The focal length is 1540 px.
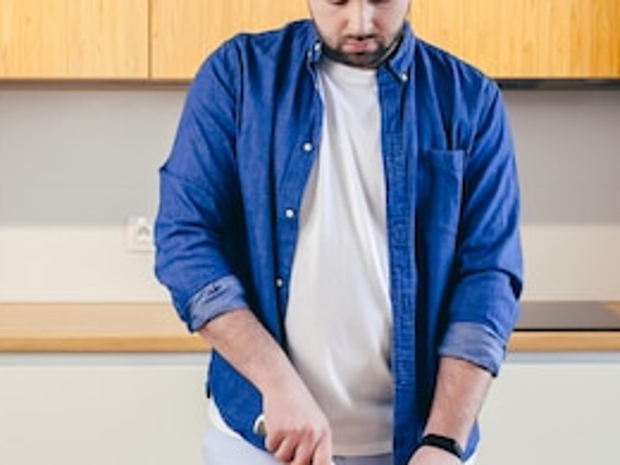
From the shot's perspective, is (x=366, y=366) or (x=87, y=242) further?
(x=87, y=242)

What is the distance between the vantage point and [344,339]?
220cm

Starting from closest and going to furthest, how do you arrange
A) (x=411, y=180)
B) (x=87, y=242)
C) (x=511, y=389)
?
(x=411, y=180) → (x=511, y=389) → (x=87, y=242)

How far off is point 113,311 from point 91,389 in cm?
45

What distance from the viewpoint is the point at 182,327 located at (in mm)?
3316

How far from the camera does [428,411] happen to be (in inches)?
87.4

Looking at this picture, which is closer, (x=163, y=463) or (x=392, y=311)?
(x=392, y=311)

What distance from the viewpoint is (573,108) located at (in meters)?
3.74

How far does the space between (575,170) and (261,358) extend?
1.86m

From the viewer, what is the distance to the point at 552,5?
11.0 feet

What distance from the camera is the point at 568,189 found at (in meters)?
3.76

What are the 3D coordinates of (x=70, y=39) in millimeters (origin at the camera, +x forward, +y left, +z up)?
(3416, 525, 425)

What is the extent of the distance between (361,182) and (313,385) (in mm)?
297

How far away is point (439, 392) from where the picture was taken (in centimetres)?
213

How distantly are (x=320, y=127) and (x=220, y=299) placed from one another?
0.95 feet

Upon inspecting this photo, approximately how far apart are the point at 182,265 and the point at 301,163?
220 millimetres

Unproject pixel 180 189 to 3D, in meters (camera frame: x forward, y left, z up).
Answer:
(2.17, 0.18, 0.06)

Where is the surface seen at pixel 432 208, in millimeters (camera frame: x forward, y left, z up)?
(2179, -174, 34)

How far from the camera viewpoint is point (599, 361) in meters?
3.23

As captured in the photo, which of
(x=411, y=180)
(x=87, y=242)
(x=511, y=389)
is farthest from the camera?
(x=87, y=242)

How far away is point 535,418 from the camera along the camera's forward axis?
324 cm

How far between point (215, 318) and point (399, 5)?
488 millimetres

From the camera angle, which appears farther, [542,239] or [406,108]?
[542,239]
